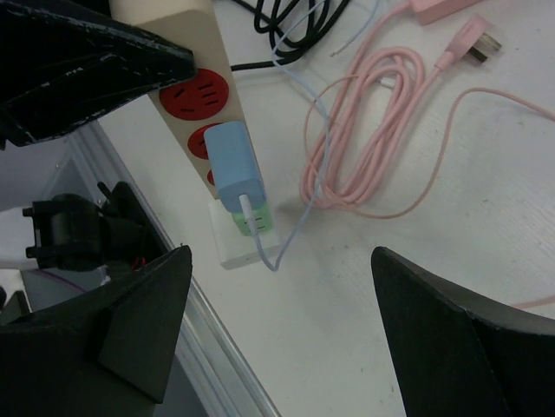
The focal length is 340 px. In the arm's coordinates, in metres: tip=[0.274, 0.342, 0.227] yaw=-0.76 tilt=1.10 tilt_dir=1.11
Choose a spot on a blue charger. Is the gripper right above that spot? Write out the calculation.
Blue charger: at (236, 173)
Spot straight below the gripper: (394, 260)
Error right in the image ~ -0.043 m
Error up in the image ~ 0.048 m
Image right, in the arm's axes = (cos(yaw), sin(yaw)) = (cos(-0.76), sin(-0.76)) = (0.725, -0.689)
Image up, in the arm's axes = (-sin(yaw), cos(yaw)) = (0.689, 0.725)
Move = error right * image right + error up * image up = -0.043 * (0.725, -0.689) + 0.048 * (0.689, 0.725) = (0.002, 0.064) m
Target = tip + move = (0.274, 0.342) + (0.002, 0.064) = (0.276, 0.406) m
Distance to move = sqrt(0.002**2 + 0.064**2) = 0.064 m
Lined up (within 0.02 m)? 0.064 >= 0.02, so no
